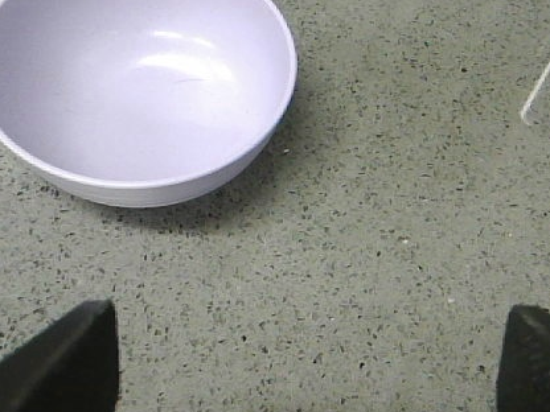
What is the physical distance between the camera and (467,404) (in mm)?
275

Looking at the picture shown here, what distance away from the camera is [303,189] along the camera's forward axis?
0.321 metres

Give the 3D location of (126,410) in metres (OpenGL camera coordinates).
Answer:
(-0.058, -0.080, -0.266)

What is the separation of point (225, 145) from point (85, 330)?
21.4cm

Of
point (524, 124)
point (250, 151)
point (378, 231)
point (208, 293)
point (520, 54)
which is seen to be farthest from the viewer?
point (520, 54)

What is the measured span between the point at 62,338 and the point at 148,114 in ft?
0.769

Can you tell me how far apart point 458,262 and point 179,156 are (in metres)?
0.141

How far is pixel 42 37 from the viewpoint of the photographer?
1.011ft

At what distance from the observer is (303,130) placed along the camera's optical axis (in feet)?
1.107

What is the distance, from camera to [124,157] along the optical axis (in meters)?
0.312

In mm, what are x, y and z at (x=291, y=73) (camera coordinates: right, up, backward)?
(7, 57, -279)

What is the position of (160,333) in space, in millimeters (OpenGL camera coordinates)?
(-48, -54, -282)

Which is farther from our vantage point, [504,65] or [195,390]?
[504,65]

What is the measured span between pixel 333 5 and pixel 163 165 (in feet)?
0.500

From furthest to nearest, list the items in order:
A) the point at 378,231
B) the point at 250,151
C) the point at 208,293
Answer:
the point at 378,231 → the point at 208,293 → the point at 250,151

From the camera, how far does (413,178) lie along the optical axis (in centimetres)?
32.9

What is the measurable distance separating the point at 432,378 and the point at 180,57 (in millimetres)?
195

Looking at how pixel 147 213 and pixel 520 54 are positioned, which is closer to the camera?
pixel 147 213

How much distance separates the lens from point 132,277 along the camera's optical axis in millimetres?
292

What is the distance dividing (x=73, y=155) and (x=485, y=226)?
19.9cm

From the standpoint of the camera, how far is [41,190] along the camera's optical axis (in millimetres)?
309

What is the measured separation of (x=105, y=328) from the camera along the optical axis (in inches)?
4.35

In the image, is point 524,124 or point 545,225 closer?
point 545,225
